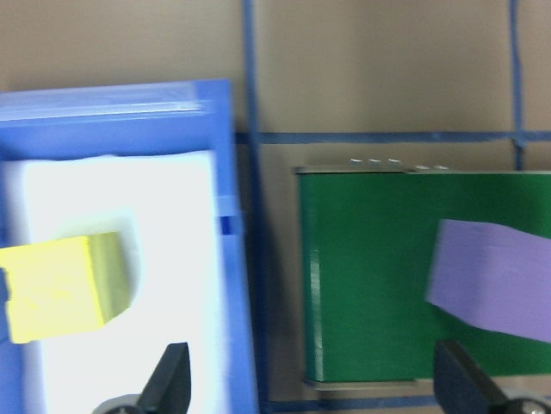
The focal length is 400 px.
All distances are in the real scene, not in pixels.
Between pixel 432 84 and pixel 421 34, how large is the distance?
45 mm

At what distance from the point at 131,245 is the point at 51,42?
189 mm

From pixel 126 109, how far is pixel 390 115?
21.8 centimetres

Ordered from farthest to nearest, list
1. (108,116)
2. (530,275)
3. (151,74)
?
(151,74) → (108,116) → (530,275)

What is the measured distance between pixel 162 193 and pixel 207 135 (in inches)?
2.36

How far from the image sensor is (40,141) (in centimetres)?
30.3

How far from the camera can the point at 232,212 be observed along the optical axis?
25.2cm

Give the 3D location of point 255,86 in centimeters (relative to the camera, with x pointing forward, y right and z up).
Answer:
(34.6, -2.1, 10.5)

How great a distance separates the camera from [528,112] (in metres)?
0.353

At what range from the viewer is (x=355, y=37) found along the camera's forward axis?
34.8cm

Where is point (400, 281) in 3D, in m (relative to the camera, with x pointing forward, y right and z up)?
(0.296, 0.090, -0.055)

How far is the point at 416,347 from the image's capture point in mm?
296

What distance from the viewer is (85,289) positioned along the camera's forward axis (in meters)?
0.268

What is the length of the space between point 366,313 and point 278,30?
0.246 meters

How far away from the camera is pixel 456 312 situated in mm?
270

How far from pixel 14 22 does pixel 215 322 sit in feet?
1.006

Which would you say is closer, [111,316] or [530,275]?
[530,275]

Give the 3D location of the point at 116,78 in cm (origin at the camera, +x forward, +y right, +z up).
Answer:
(34.2, -13.9, 11.1)

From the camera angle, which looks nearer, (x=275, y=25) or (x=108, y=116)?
(x=108, y=116)

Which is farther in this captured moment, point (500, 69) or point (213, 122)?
point (500, 69)

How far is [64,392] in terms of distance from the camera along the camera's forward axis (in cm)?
31.8

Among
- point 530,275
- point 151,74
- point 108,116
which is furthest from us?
point 151,74

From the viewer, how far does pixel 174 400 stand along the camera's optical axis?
12.1 centimetres
